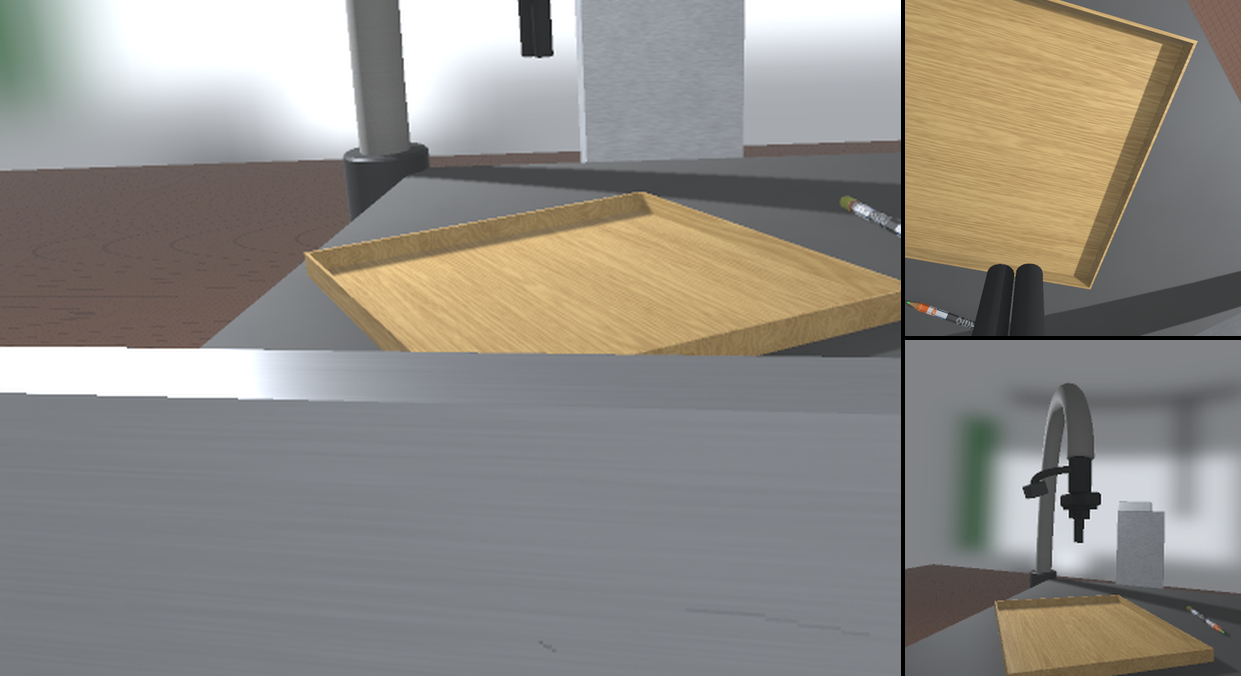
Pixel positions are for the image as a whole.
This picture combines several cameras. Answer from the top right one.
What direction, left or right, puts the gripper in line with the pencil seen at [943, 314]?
left

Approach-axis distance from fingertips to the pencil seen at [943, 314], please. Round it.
approximately 0.14 m

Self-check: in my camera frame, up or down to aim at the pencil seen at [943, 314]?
down

